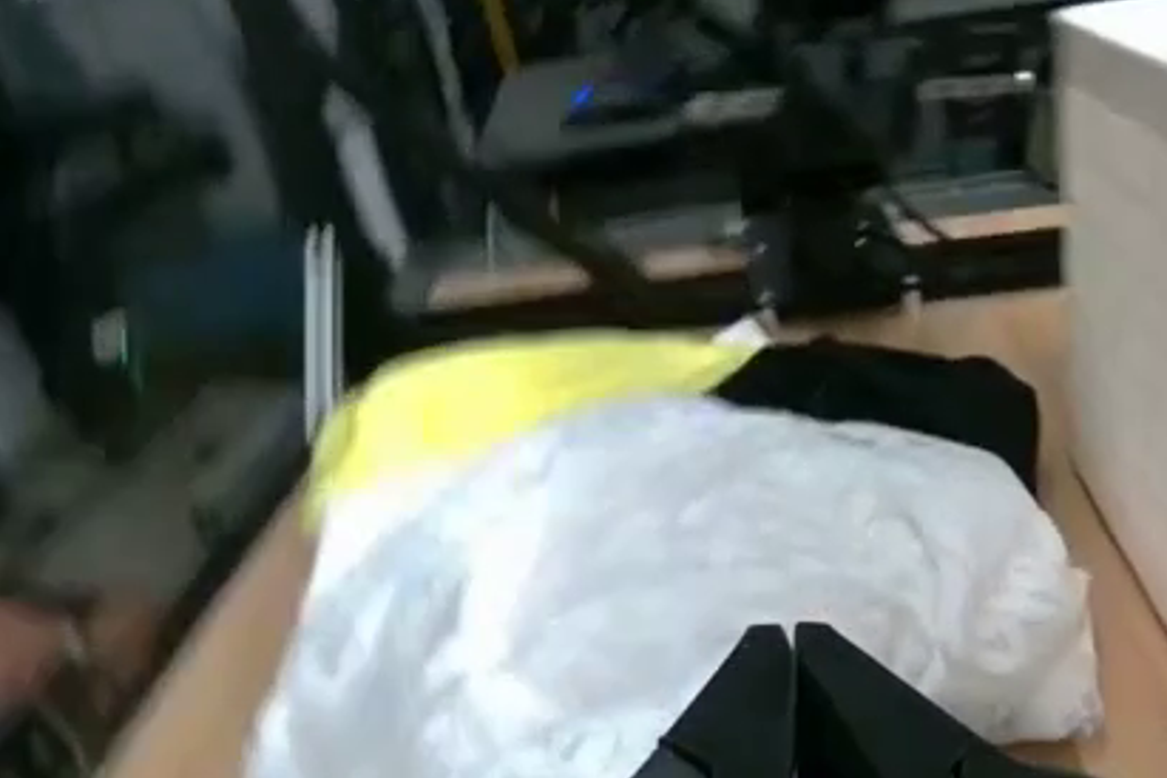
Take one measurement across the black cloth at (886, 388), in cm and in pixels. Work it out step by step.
Physical size ≈ 15.2 cm
Opposite edges: (761, 350), (1038, 434)
Size in pixels = √((1038 - 761)² + (434 - 350)²) = 289 px
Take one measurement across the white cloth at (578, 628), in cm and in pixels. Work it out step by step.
Physical size ≈ 33.0 cm
Opposite edges: (267, 700), (1047, 522)
Size in pixels = √((1047 - 267)² + (700 - 522)²) = 800 px
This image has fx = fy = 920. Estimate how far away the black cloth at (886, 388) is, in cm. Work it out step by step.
Distance = focal length × physical size / size in pixels = 920 × 15.2 / 289 = 48.4 cm
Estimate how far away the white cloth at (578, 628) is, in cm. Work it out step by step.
Distance = focal length × physical size / size in pixels = 920 × 33.0 / 800 = 38.0 cm
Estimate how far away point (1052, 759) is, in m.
0.337
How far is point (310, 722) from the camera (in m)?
0.350
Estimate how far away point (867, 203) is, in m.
0.682
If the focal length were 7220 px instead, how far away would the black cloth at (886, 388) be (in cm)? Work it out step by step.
Distance = focal length × physical size / size in pixels = 7220 × 15.2 / 289 = 379.7 cm
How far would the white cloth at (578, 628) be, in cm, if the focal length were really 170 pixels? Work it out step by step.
Distance = focal length × physical size / size in pixels = 170 × 33.0 / 800 = 7.0 cm
